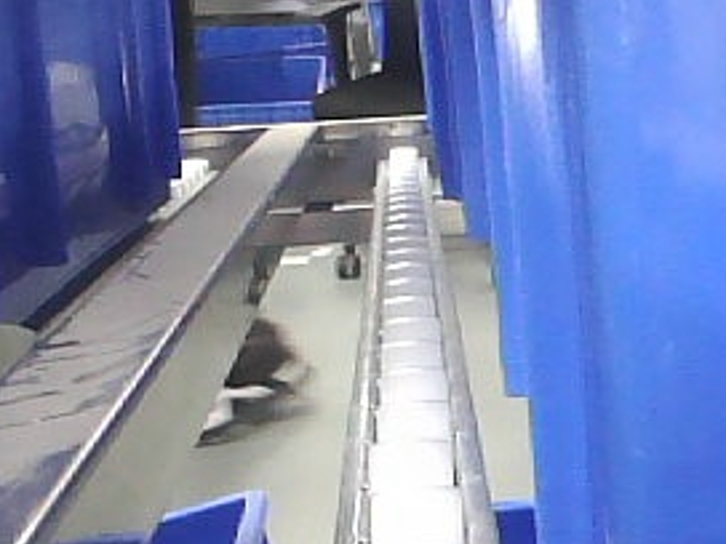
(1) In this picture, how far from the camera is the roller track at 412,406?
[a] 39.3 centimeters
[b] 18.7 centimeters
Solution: a
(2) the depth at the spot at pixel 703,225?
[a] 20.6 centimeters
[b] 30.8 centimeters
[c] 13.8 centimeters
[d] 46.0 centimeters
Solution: a
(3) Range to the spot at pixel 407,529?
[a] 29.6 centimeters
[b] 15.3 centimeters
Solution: a
